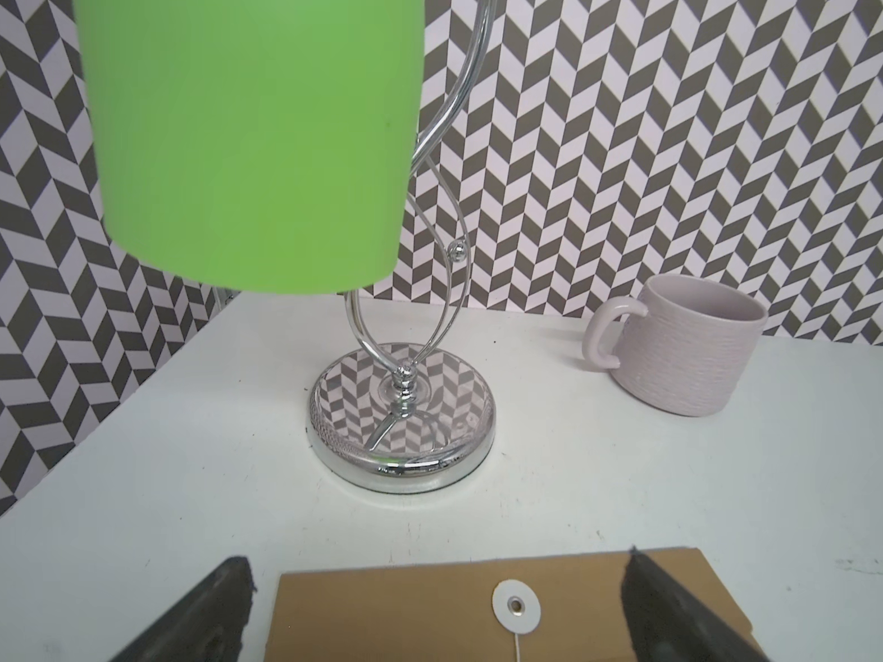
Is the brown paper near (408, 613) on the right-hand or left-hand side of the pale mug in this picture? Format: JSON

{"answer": "left"}

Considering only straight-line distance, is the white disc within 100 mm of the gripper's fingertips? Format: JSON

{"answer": false}

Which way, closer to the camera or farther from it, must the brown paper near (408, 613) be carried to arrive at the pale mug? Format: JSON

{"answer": "farther"}

